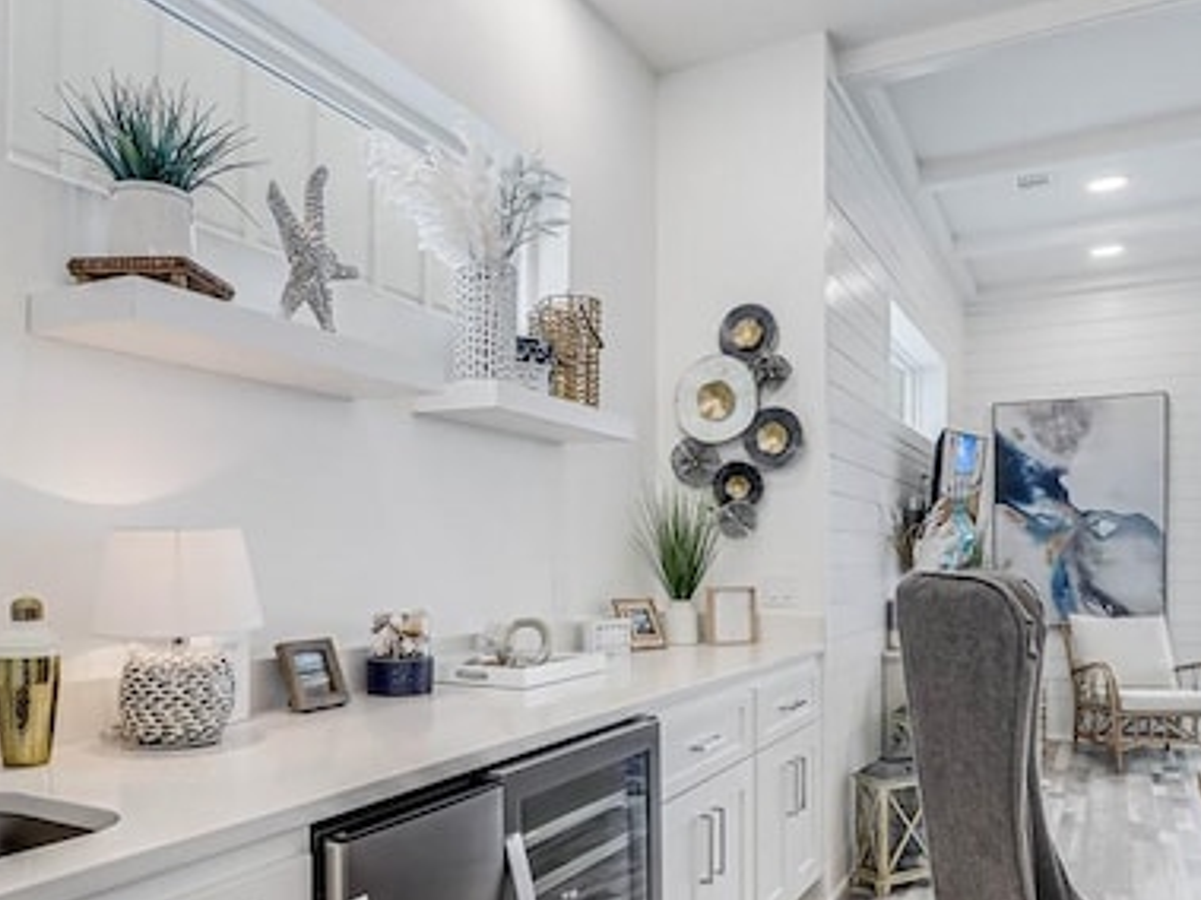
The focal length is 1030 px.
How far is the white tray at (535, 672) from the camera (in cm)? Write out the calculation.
Endpoints: (442, 679), (607, 667)
Actual size ≈ 39.1 cm
Apparent size = √((607 - 442)² + (679 - 667)²) = 165 px
Distance from the camera = focal length × actual size / apparent size = 1030 × 39.1 / 165 = 244.1 cm
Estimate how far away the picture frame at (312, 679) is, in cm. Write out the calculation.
Endpoints: (303, 638), (321, 711)
Actual size ≈ 15.2 cm
Apparent size = √((321 - 303)² + (711 - 638)²) = 75 px
Distance from the camera = focal length × actual size / apparent size = 1030 × 15.2 / 75 = 208.7 cm
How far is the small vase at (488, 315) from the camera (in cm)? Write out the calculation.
Endpoints: (485, 267), (483, 380)
Actual size ≈ 28.0 cm
Apparent size = √((485 - 483)² + (380 - 267)²) = 113 px
Distance from the camera = focal length × actual size / apparent size = 1030 × 28.0 / 113 = 255.2 cm
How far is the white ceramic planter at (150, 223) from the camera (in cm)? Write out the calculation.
Endpoints: (105, 220), (195, 220)
Actual size ≈ 14.7 cm
Apparent size = 195 - 105 = 90 px
Distance from the camera = focal length × actual size / apparent size = 1030 × 14.7 / 90 = 168.2 cm
